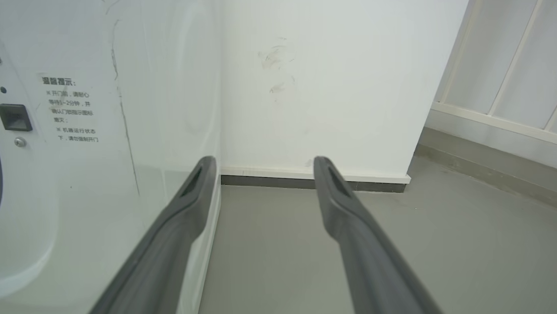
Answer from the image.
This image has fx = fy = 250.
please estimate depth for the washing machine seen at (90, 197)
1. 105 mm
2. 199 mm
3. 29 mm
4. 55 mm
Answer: 2
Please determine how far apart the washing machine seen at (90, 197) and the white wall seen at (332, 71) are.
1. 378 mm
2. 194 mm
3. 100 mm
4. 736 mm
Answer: 4
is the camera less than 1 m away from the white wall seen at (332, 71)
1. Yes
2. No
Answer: 1
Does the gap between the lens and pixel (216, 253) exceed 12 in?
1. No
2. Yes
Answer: 2
